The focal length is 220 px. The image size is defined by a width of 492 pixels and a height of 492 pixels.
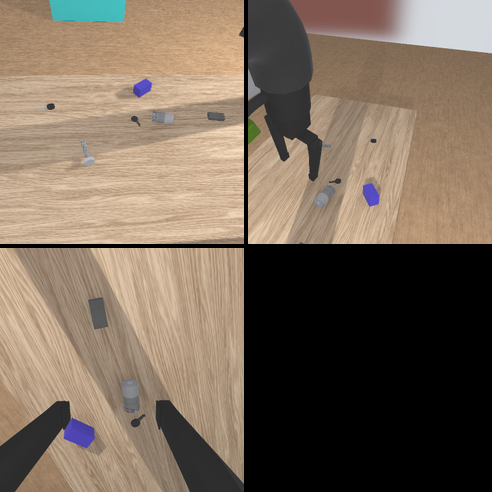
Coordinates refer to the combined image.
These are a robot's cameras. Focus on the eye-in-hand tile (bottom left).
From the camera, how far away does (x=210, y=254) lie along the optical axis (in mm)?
374

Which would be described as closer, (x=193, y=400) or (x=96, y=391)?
(x=96, y=391)

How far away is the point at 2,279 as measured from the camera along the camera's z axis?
33.7 centimetres

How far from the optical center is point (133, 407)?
436 millimetres

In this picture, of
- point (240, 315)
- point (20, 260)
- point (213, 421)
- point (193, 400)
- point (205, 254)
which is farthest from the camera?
point (213, 421)

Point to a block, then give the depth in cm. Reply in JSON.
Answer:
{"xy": [98, 313], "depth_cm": 37.0}

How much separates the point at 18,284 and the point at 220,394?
0.464m

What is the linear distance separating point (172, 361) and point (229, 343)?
0.407 ft

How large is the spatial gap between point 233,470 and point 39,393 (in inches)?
22.59

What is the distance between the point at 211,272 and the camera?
0.388m

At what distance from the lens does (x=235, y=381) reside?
0.495 meters

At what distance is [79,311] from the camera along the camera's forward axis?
1.234ft

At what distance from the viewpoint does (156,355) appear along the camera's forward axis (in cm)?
43.4

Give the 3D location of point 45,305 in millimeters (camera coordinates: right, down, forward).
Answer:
(-128, -108, 363)

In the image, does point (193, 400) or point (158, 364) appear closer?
point (158, 364)

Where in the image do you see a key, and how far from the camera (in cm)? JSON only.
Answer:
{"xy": [137, 421], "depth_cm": 48.9}

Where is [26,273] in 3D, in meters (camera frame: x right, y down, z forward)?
(-0.150, -0.150, 0.340)

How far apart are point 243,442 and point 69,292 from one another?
571 millimetres

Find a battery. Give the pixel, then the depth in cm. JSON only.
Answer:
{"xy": [130, 395], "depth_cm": 42.4}

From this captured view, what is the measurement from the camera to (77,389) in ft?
1.430
